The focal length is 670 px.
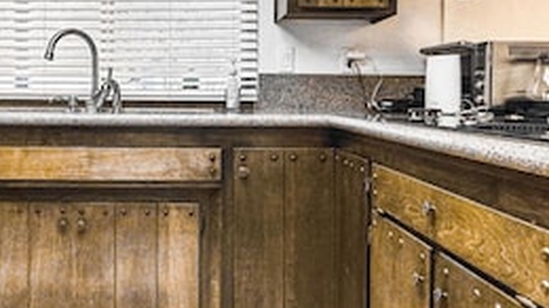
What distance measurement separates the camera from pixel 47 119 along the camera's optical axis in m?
2.41

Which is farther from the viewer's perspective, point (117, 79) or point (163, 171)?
point (117, 79)

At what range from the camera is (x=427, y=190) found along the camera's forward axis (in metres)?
1.61

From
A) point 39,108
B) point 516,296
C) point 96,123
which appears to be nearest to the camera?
point 516,296

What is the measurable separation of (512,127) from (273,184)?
3.67ft

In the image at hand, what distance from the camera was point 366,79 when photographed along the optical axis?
10.5ft

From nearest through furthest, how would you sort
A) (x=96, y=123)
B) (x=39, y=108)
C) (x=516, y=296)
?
(x=516, y=296)
(x=96, y=123)
(x=39, y=108)

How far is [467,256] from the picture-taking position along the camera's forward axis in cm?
140

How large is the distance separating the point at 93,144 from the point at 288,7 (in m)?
1.02

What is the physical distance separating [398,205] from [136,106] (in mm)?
1645

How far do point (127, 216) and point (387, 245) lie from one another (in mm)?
1068

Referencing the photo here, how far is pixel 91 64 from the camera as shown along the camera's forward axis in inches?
120

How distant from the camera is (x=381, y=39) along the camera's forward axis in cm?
321

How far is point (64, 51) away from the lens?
9.99 ft

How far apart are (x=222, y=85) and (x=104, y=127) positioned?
0.83 m

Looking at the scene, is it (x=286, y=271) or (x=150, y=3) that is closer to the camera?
(x=286, y=271)

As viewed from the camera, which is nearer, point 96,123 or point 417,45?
point 96,123

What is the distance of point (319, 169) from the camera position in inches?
99.4

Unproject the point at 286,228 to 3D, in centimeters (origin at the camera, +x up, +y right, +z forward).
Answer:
(-27, 3, 254)

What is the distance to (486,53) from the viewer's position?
1892mm

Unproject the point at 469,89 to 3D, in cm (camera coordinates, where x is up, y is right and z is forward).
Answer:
(20, 56, 208)

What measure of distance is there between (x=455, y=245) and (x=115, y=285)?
1.50m

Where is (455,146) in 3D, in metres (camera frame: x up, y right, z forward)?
(0.02, 0.34, 1.36)
